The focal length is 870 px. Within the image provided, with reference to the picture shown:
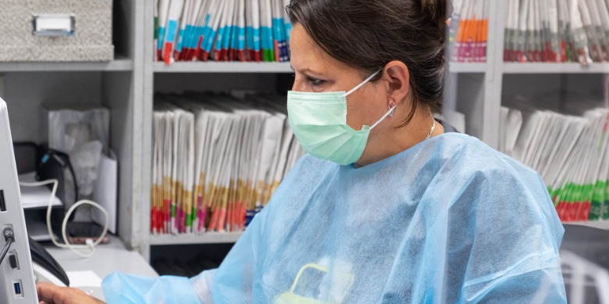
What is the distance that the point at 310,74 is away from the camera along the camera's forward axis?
4.42 ft

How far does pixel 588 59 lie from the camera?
2.30 m

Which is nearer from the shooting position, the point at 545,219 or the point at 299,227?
the point at 545,219

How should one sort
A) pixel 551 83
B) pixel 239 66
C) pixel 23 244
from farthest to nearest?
pixel 551 83 > pixel 239 66 > pixel 23 244

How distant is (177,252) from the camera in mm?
2602

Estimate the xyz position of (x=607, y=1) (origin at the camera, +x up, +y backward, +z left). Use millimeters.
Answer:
(405, -2331, -817)

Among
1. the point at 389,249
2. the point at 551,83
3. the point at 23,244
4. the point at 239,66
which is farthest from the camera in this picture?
the point at 551,83

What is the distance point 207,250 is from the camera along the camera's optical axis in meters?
2.62

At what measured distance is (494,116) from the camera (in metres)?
2.27

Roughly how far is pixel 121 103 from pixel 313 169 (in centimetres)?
81

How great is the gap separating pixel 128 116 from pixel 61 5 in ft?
0.99

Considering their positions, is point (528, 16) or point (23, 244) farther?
point (528, 16)

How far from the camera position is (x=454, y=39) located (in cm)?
222

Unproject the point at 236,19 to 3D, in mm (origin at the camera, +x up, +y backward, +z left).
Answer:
(325, -2136, 168)

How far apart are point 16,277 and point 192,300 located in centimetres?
48

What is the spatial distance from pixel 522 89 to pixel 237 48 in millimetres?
908

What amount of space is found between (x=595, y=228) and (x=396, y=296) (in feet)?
1.77

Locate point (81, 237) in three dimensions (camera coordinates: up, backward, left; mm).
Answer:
(-211, -2134, 547)

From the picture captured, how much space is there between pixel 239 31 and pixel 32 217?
69 cm

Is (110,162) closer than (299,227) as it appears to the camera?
No

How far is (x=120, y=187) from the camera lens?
7.22 ft

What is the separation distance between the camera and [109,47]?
2018mm

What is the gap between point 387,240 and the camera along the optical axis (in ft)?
4.31
